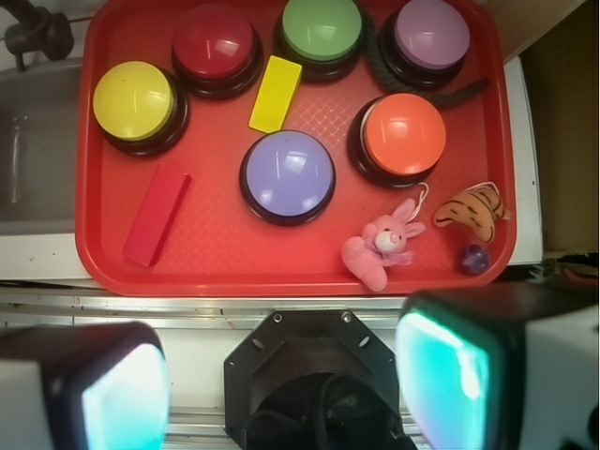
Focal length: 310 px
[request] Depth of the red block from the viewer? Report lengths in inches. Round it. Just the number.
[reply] 11
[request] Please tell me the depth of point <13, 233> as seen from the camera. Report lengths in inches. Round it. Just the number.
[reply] 12
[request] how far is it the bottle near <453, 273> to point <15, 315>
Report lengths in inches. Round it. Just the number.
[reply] not visible
